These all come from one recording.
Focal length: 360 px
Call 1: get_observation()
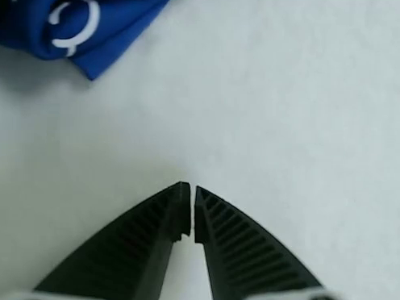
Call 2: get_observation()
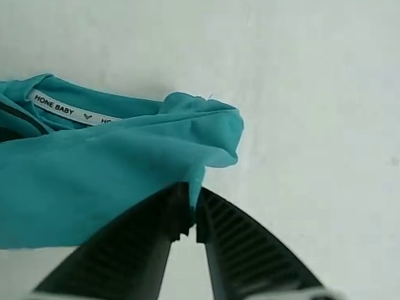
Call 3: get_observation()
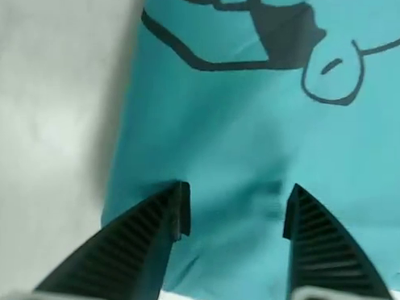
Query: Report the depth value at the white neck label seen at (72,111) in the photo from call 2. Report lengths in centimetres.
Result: 24.1 centimeters
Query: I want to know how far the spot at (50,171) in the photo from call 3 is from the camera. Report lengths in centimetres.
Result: 15.9 centimeters
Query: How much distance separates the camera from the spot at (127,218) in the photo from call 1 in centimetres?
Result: 11.2 centimeters
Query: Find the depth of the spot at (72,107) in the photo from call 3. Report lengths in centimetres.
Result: 15.0 centimeters
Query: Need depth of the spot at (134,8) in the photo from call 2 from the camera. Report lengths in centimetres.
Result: 27.3 centimeters
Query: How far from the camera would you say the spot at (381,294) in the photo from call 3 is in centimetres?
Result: 8.0 centimeters
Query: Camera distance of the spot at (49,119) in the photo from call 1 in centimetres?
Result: 14.0 centimeters
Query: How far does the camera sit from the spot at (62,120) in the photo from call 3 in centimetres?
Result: 15.2 centimeters
